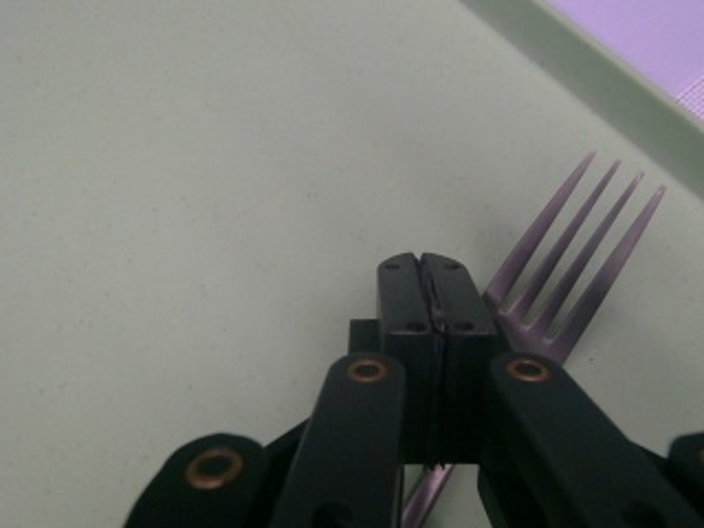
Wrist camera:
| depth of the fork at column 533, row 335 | 10.7 centimetres |
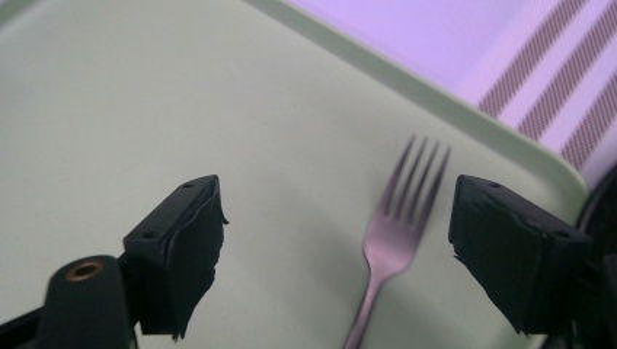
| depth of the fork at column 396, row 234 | 15.2 centimetres |
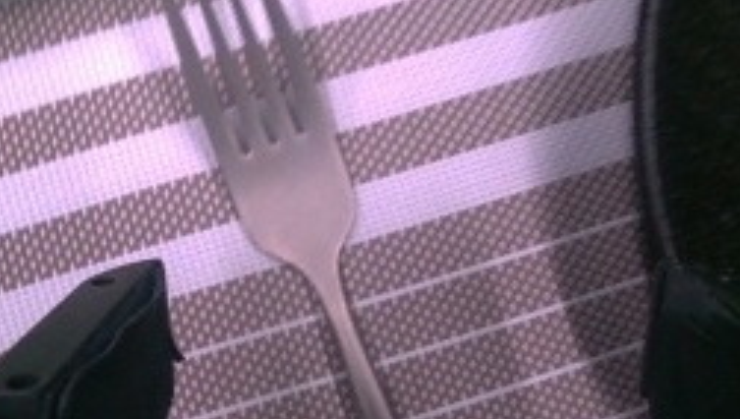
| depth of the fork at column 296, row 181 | 13.0 centimetres |
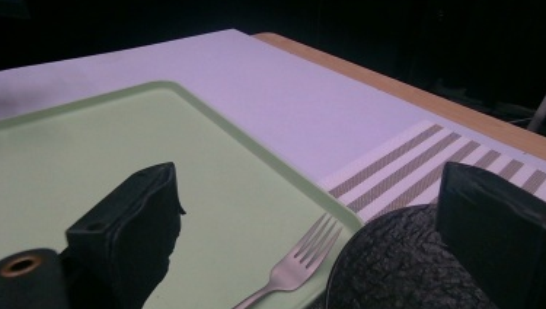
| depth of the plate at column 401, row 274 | 20.7 centimetres |
